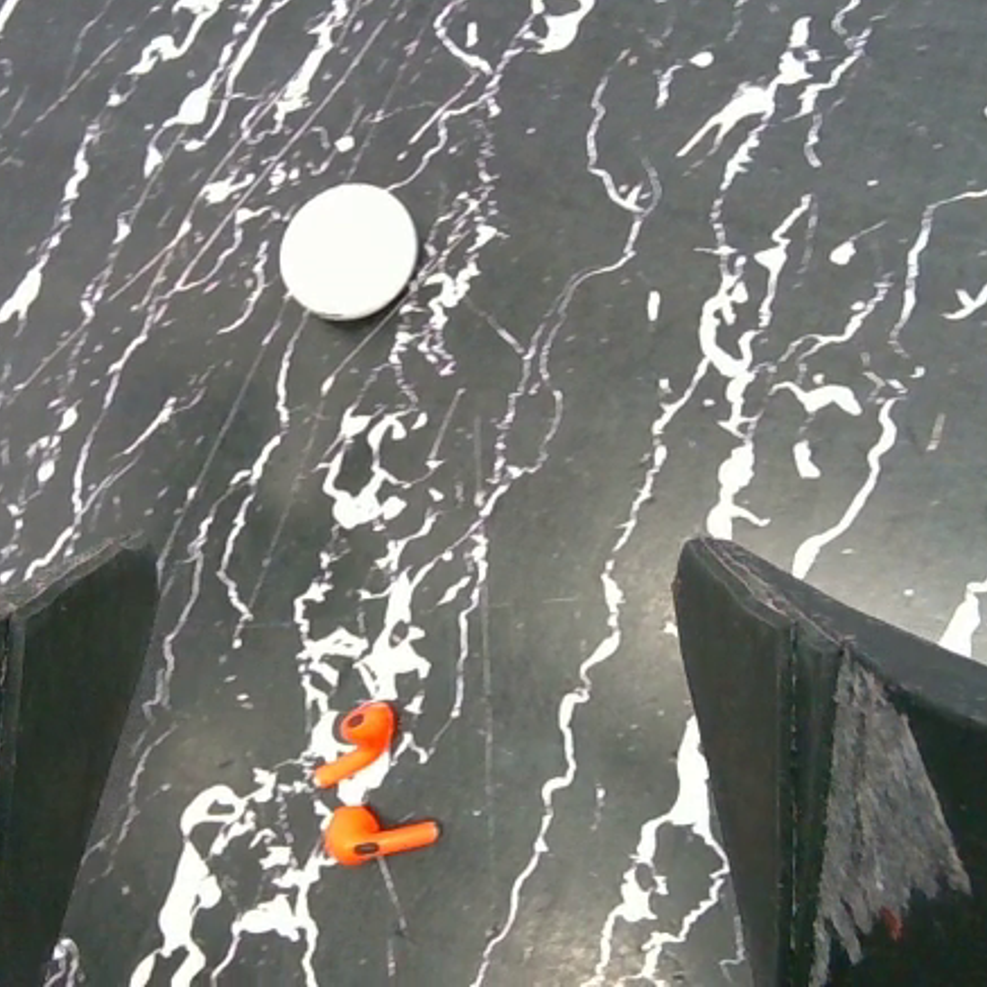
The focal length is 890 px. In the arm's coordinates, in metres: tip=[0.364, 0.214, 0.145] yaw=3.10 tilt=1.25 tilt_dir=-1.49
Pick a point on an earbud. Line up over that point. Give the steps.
Earbud: at (357, 839)
Spot straight below the gripper: (569, 650)
Gap right in the image ~ -0.061 m
Gap up in the image ~ -0.053 m
Image right, in the arm's axes = (cos(yaw), sin(yaw)) = (cos(3.10), sin(3.10)) = (-0.999, 0.042)
Image up, in the arm's axes = (-sin(yaw), cos(yaw)) = (-0.042, -0.999)
Move = gap right * image right + gap up * image up = -0.061 * (-0.999, 0.042) + (-0.053) * (-0.042, -0.999) = (0.063, 0.050) m
Goal = tip + move = (0.364, 0.214) + (0.063, 0.050) = (0.427, 0.264) m
Distance to move = sqrt(0.063**2 + 0.050**2) = 0.080 m
Already lined up (within 0.02 m)? 0.080 >= 0.02, so no
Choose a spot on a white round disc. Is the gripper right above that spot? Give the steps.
White round disc: at (348, 247)
Spot straight below the gripper: (569, 650)
Gap right in the image ~ -0.068 m
Gap up in the image ~ 0.140 m
Image right, in the arm's axes = (cos(yaw), sin(yaw)) = (cos(3.10), sin(3.10)) = (-0.999, 0.042)
Image up, in the arm's axes = (-sin(yaw), cos(yaw)) = (-0.042, -0.999)
Move = gap right * image right + gap up * image up = -0.068 * (-0.999, 0.042) + 0.140 * (-0.042, -0.999) = (0.062, -0.143) m
Goal = tip + move = (0.364, 0.214) + (0.062, -0.143) = (0.426, 0.071) m
Distance to move = sqrt(0.062**2 + (-0.143)**2) = 0.156 m
Lined up (within 0.02 m)? 0.156 >= 0.02, so no
